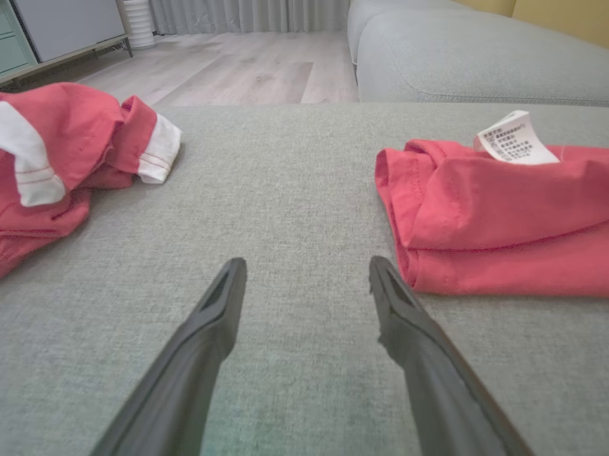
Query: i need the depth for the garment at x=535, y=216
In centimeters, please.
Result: It's about 13.5 centimeters away.
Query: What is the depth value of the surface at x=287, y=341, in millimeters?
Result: 123 millimeters from the camera.
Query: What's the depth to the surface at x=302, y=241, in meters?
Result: Close to 0.162 meters.
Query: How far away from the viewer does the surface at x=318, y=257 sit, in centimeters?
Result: Around 15.4 centimeters.
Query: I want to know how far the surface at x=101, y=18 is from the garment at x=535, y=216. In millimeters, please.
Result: Around 2867 millimeters, point to point.
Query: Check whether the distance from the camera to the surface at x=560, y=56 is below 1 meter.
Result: Yep
